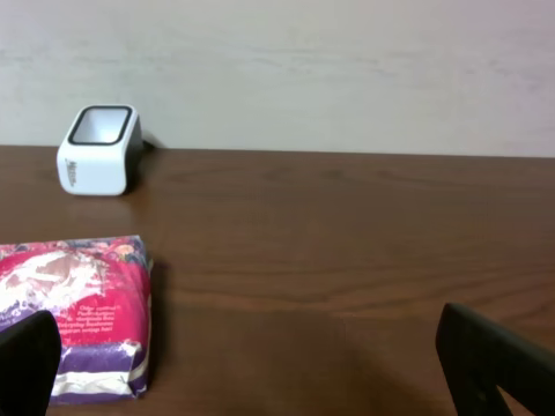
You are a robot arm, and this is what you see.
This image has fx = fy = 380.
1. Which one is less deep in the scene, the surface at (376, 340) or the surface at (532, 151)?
The surface at (376, 340)
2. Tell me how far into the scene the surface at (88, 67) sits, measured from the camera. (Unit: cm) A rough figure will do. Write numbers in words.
Fifty-four centimetres
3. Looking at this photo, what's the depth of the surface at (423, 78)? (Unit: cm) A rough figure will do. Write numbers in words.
Fifty-five centimetres
